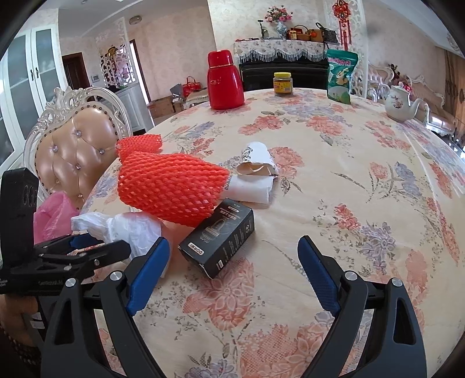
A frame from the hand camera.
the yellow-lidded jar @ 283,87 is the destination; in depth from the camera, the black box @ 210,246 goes farther
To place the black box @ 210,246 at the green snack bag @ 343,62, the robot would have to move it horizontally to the right in the image.
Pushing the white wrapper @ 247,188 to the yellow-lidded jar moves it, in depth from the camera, farther
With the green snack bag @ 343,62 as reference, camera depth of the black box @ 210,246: closer.
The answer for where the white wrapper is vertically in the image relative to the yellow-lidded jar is down.
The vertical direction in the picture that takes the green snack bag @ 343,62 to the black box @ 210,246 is down.
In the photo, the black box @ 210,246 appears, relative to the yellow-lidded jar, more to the left.
